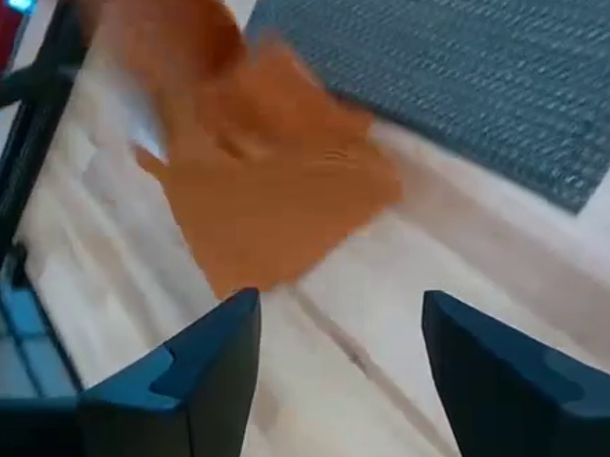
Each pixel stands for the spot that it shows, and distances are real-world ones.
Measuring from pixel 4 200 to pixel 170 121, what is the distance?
1.058 feet

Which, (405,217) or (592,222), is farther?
(405,217)

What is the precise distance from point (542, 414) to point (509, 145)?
7.66 inches

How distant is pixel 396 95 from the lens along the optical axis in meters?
0.266

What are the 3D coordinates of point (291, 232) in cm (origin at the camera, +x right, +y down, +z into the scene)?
(-0.9, 0.3, 30.4)

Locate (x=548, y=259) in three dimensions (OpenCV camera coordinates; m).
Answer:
(0.117, 0.015, 0.215)

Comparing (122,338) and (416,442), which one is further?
(122,338)

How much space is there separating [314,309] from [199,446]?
0.230 m

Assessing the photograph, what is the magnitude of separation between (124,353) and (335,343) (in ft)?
0.755

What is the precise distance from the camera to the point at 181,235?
0.378 metres

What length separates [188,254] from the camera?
369mm

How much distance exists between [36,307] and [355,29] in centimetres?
47.4

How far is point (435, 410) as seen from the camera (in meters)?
0.239

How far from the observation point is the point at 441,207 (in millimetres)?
248

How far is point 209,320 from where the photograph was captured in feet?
0.281

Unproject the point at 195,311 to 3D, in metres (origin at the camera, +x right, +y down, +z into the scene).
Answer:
(-0.088, 0.067, 0.358)

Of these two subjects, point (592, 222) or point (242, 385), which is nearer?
point (242, 385)

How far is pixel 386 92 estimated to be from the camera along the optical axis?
0.269m

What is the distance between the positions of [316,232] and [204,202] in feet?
0.349

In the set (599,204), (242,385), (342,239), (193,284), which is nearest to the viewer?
(242,385)

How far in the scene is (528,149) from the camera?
22.4cm

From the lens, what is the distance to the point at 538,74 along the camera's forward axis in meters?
0.224

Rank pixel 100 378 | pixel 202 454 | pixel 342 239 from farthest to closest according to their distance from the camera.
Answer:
1. pixel 100 378
2. pixel 342 239
3. pixel 202 454
